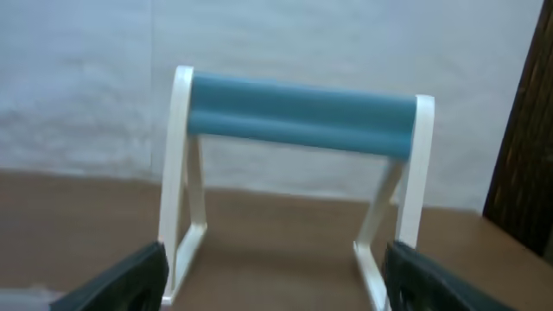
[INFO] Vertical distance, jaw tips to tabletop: 23.5cm
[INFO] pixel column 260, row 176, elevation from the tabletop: 3.9cm
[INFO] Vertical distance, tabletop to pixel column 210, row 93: 25.1cm
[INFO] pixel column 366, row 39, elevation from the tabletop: 35.6cm
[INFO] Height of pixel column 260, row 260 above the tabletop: 0.0cm
